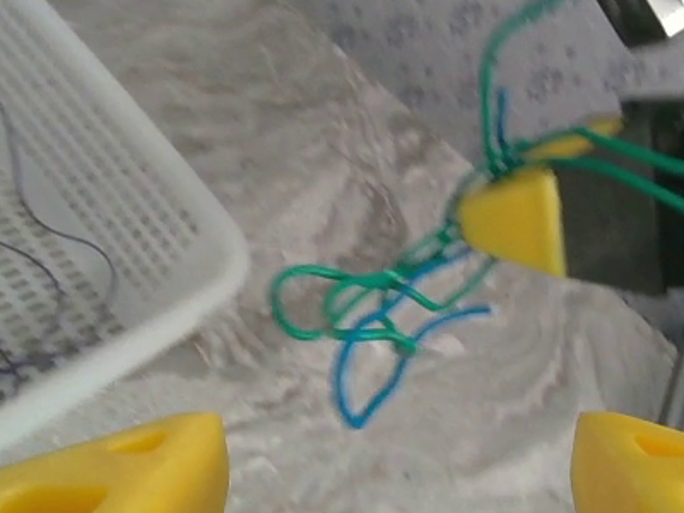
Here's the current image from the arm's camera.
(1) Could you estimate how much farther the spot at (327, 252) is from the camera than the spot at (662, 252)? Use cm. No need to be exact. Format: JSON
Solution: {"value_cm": 36}
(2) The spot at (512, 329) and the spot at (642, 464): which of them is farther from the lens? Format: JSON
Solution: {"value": "spot at (512, 329)"}
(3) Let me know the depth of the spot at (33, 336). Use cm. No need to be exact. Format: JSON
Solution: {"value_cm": 43}
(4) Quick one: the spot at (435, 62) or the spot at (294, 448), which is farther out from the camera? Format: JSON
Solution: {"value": "spot at (435, 62)"}
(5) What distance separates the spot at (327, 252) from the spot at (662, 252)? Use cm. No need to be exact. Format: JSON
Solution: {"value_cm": 38}
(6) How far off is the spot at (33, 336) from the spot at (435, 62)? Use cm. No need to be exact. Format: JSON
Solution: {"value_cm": 54}
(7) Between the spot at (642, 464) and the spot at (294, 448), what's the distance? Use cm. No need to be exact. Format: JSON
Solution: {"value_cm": 41}
